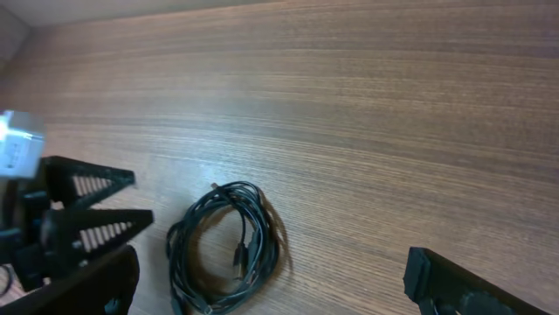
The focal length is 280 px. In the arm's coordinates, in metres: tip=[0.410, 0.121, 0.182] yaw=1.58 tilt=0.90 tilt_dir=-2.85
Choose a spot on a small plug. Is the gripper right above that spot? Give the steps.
Small plug: at (241, 254)
Spot straight below the gripper: (344, 276)
Error right in the image ≈ -0.096 m
Error up in the image ≈ 0.020 m
Image right, in the arm's axes = (cos(yaw), sin(yaw)) = (cos(1.58), sin(1.58)) = (-0.009, 1.000)
Image up, in the arm's axes = (-sin(yaw), cos(yaw)) = (-1.000, -0.009)
Move = error right * image right + error up * image up = -0.096 * (-0.009, 1.000) + 0.020 * (-1.000, -0.009) = (-0.019, -0.096) m
Goal = tip + move = (0.410, 0.121) + (-0.019, -0.096) = (0.391, 0.025) m
Distance to move = sqrt((-0.019)^2 + (-0.096)^2) = 0.098 m
Lined up (within 0.02 m)? 0.098 >= 0.02, so no
